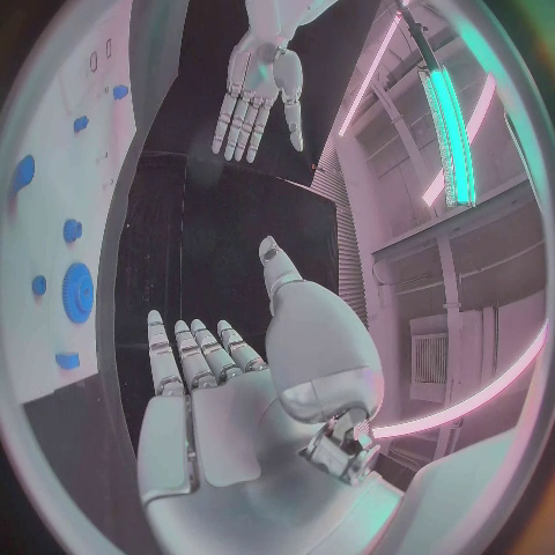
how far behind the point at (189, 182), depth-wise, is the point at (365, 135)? Around 1.251 m deeper.
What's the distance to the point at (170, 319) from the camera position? Somewhere near 0.605 m.
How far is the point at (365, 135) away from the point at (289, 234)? ~2.435 m
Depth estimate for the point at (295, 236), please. Estimated at 0.931 m.
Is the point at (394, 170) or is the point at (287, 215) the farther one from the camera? The point at (394, 170) is more distant.
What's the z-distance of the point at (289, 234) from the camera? 0.910 m.
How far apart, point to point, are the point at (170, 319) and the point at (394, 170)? Roughly 3.101 m in a straight line.
